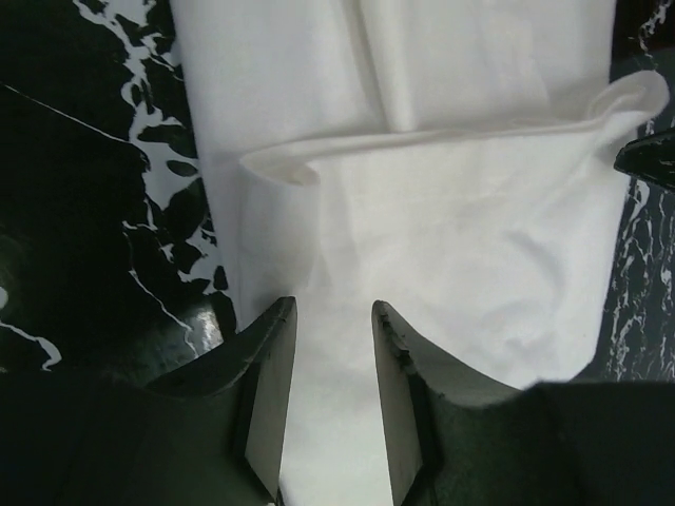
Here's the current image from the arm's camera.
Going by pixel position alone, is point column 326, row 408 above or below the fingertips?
below
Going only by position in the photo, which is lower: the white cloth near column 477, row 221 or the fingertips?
the fingertips
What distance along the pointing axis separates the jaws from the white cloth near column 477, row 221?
6.1 cm
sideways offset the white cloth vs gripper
6.9 cm to the right
